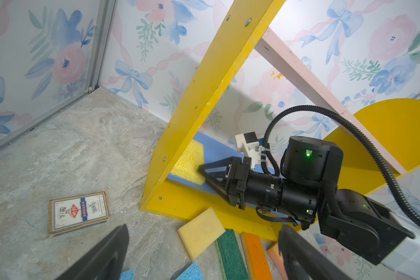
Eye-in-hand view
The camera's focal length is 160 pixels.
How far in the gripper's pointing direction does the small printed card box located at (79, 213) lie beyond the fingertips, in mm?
About 149 mm.
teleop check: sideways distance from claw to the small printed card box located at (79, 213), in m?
Should be 0.229 m to the left.
